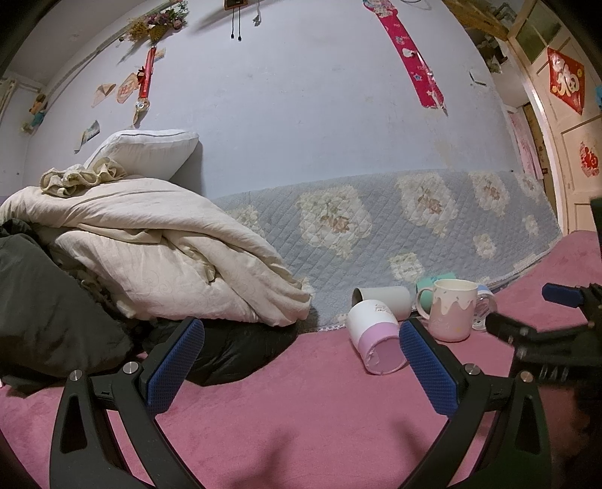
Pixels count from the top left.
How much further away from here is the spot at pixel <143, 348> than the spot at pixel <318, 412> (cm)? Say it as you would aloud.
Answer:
twelve centimetres
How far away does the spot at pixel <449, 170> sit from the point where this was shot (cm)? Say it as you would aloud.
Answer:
sixty centimetres
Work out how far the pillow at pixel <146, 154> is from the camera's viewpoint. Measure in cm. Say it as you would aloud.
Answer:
forty-three centimetres
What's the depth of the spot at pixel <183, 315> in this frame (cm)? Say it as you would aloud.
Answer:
twenty-seven centimetres
